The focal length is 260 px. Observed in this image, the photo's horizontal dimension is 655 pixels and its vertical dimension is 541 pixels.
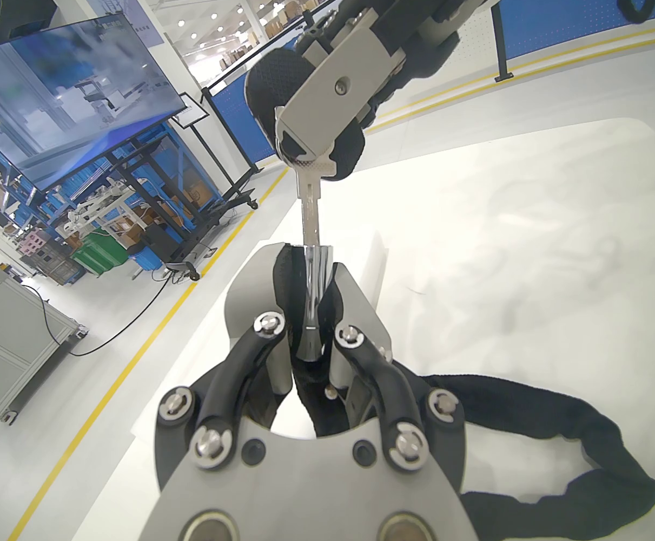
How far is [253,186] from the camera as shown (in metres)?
3.149

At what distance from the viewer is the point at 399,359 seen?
248 mm

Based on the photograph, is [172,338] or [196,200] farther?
[196,200]

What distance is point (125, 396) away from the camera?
1342 millimetres

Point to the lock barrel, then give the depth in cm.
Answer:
(312, 305), 12.0 cm

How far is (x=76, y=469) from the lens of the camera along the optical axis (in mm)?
1092

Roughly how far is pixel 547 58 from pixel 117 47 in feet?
11.106

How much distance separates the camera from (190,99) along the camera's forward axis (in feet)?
7.705

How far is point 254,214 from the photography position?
2.450m

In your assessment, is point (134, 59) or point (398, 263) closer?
point (398, 263)

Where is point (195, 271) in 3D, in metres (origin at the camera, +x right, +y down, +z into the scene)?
(-1.021, 0.009, 1.934)

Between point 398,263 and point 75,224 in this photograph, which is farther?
point 75,224

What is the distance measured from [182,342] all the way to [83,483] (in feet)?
2.544

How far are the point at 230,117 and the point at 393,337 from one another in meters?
3.647

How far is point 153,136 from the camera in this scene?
2.243 metres

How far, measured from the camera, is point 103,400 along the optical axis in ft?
4.606

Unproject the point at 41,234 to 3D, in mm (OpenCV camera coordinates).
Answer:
(-4882, -621, 3845)

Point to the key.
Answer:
[309,212]

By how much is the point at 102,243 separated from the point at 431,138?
418.0 centimetres
